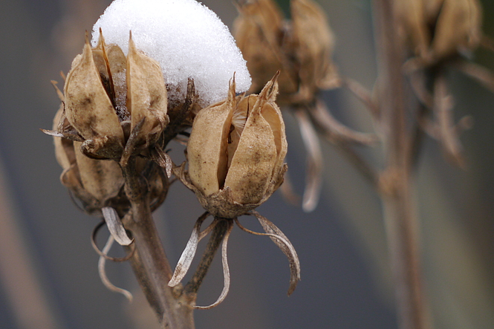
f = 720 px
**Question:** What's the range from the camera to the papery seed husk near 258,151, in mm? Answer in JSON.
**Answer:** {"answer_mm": 119}

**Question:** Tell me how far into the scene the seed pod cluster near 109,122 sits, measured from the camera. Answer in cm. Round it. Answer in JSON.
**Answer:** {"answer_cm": 12}

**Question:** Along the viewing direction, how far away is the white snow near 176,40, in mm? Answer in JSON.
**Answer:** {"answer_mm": 130}

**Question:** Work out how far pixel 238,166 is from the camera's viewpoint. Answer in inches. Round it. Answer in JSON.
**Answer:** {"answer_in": 5}

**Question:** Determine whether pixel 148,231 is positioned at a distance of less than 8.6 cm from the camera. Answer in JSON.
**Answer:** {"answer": false}

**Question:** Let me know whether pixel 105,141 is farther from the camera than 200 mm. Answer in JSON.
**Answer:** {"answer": false}

